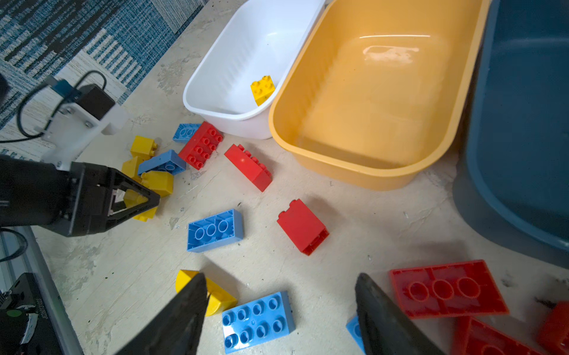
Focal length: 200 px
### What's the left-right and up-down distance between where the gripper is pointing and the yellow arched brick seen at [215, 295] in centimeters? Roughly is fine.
7 left, 10 down

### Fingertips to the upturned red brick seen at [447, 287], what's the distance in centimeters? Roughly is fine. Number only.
14

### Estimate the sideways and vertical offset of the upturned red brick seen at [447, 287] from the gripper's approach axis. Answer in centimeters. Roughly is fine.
13 right, 5 down

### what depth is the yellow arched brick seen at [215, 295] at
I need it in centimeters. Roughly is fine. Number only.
20

